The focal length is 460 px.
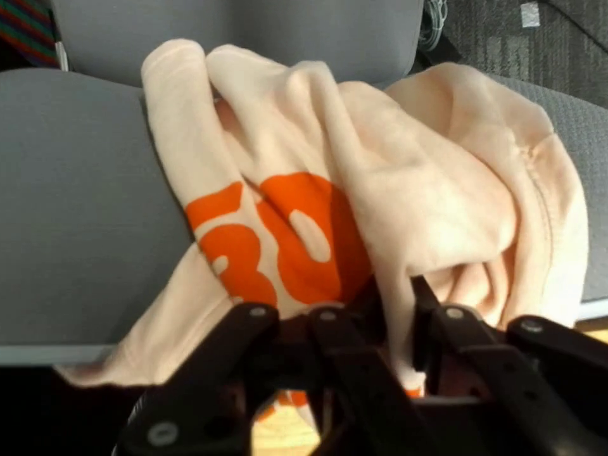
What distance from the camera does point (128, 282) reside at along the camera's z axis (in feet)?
0.593

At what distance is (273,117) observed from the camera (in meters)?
0.174

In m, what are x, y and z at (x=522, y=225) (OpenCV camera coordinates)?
(0.077, -0.001, 0.164)

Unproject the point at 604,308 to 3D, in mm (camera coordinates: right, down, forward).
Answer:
(121, 33, 187)

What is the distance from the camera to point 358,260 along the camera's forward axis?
0.163 m

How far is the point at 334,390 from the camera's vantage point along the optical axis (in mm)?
103

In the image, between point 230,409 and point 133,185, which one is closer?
point 230,409

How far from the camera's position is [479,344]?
0.359ft

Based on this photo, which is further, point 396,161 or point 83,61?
point 83,61

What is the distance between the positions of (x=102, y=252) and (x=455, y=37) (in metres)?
1.082

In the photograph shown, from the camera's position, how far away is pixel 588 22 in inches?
42.98

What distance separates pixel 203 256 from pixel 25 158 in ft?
0.301

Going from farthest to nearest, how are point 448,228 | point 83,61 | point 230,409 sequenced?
point 83,61 → point 448,228 → point 230,409

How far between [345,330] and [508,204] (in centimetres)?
8.5

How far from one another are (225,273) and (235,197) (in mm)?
29

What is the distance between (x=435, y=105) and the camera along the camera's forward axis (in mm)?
189

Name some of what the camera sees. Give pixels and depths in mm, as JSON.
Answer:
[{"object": "pale-peach cloth shirt", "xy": [438, 203], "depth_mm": 157}]

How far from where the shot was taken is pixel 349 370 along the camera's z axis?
9.8cm
